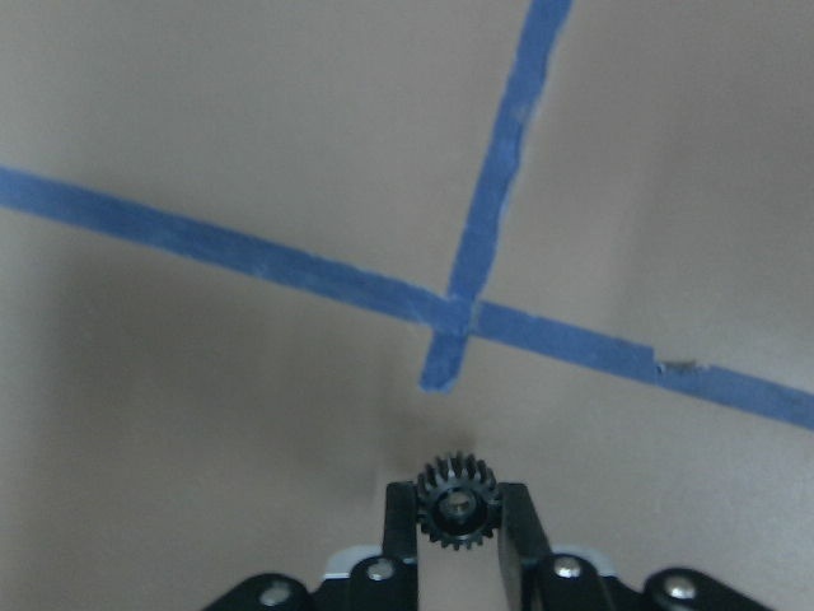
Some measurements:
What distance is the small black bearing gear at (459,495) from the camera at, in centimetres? 14.7 centimetres
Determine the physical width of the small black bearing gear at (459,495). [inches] 0.8 inches
